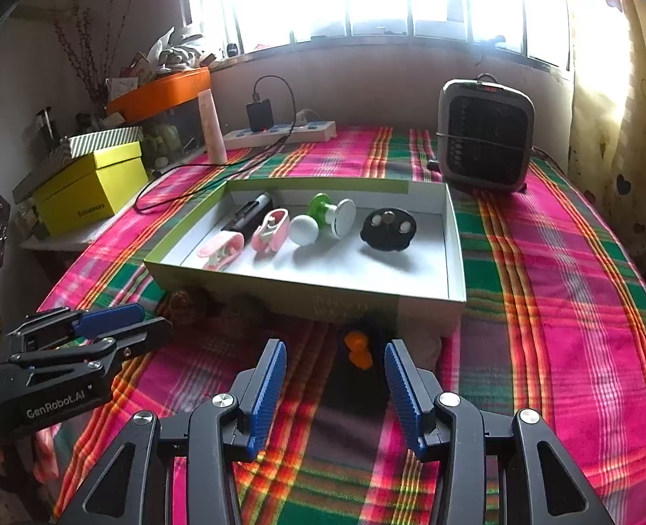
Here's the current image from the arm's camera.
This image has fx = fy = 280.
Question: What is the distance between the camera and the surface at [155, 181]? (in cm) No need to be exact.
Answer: 47 cm

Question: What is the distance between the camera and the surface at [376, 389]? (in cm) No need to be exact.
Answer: 14 cm

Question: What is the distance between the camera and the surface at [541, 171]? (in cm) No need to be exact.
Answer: 35 cm

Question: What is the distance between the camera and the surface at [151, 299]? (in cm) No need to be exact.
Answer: 22 cm

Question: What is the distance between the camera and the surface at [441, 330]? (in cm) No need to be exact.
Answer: 15 cm

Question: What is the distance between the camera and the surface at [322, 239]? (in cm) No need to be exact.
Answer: 25 cm

